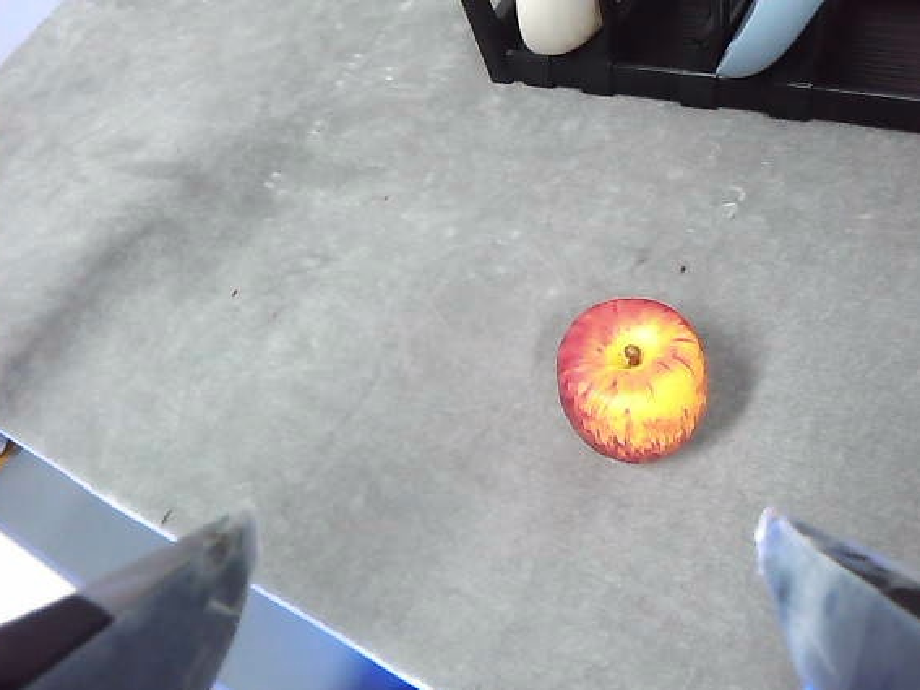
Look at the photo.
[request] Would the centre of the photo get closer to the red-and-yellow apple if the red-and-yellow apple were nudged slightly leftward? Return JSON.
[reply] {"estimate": "yes"}
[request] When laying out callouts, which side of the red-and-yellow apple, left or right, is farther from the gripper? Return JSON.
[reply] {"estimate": "right"}
